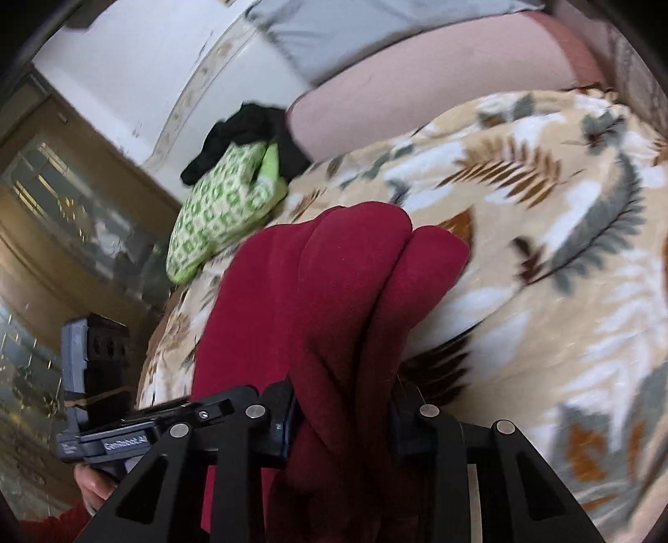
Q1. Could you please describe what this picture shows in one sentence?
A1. A black gripper holds up a folded dark red cloth in front of a bed with a leaf-patterned cover, pillows and some other fabrics.

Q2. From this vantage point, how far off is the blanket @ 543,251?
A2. 6.4 inches

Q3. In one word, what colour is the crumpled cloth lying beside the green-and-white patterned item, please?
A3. Black

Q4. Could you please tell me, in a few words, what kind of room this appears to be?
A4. A bedroom

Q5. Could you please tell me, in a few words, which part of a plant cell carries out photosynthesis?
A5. The chloroplast

